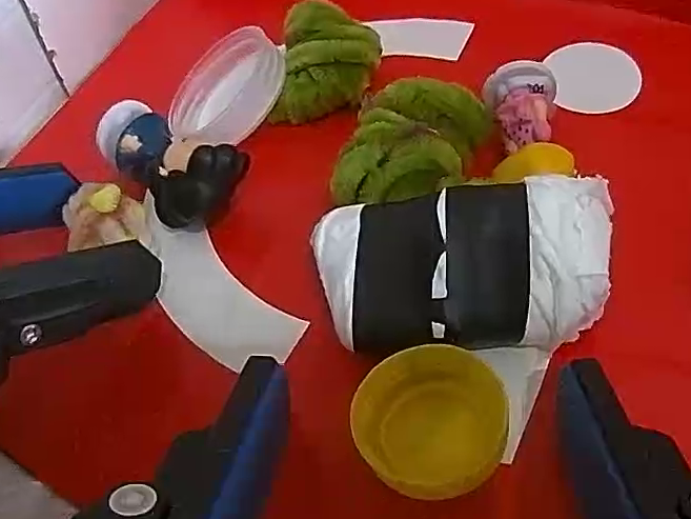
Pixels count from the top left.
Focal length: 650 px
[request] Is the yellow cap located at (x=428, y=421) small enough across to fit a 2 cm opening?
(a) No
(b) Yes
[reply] a
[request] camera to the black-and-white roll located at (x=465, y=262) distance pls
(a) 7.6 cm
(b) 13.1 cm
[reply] b
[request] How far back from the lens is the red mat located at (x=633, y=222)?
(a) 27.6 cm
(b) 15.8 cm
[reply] b
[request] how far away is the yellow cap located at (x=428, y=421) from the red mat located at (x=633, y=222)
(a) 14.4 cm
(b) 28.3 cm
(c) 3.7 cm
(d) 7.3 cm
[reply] d
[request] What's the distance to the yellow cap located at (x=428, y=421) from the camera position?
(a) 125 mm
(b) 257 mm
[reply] a
